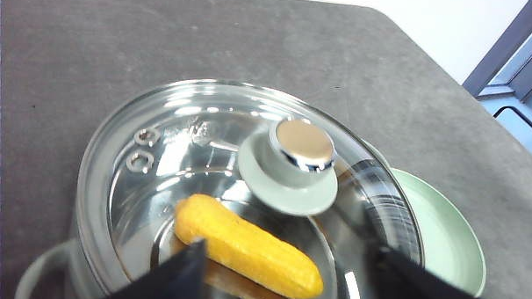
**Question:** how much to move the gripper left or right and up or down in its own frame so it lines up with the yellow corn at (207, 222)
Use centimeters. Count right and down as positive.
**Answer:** -6.2, 7.6

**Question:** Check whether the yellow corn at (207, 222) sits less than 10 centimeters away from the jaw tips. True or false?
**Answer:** False.

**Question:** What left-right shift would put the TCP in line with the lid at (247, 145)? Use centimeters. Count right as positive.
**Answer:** -2.7

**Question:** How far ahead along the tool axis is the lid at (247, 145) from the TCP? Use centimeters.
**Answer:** 14.1

